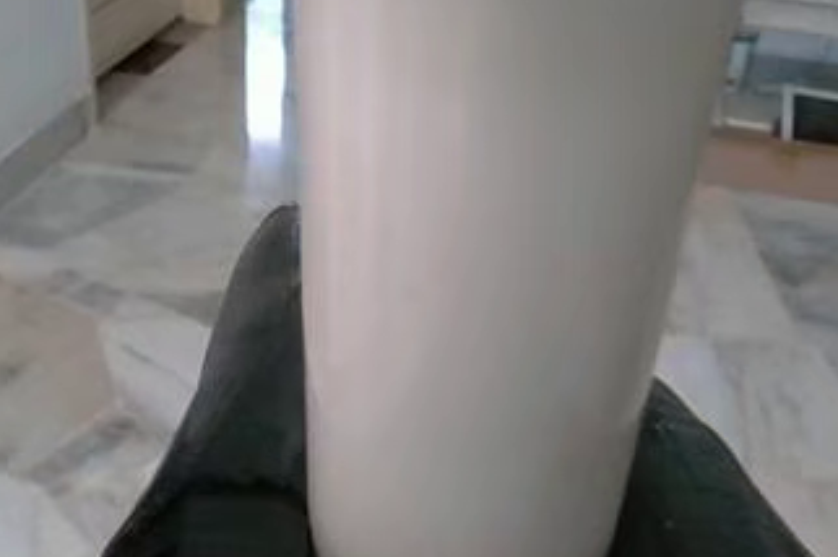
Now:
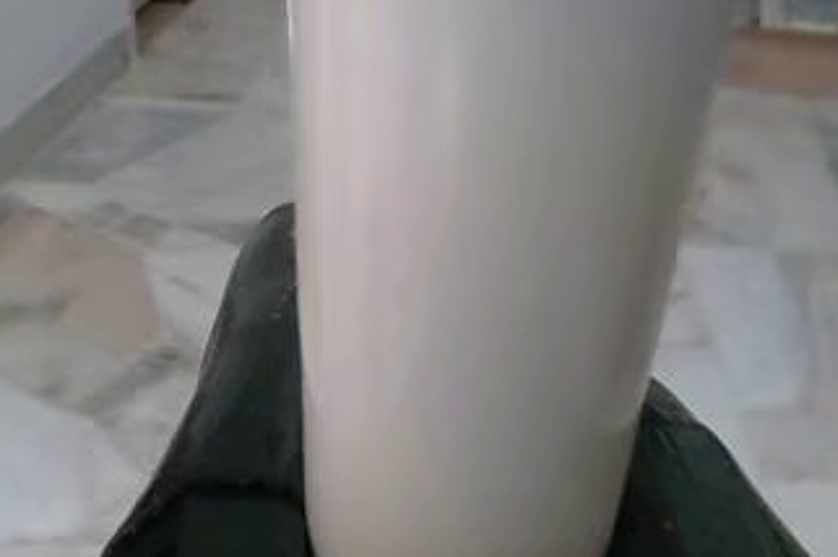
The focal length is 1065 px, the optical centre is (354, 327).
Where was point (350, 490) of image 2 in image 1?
on the gripper
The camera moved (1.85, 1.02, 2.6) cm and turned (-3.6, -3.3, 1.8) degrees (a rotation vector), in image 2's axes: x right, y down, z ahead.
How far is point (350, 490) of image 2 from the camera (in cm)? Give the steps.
Match in image 1: it moves with the camera, so can't triangulate
Depth: about 6.5 cm
